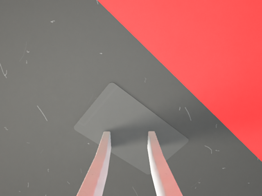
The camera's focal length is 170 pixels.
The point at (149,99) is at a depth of 0.136 meters.
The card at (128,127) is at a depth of 0.145 meters.
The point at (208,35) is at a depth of 0.117 meters.
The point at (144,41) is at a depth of 0.119 meters.
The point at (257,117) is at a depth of 0.144 meters.
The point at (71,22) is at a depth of 0.113 meters.
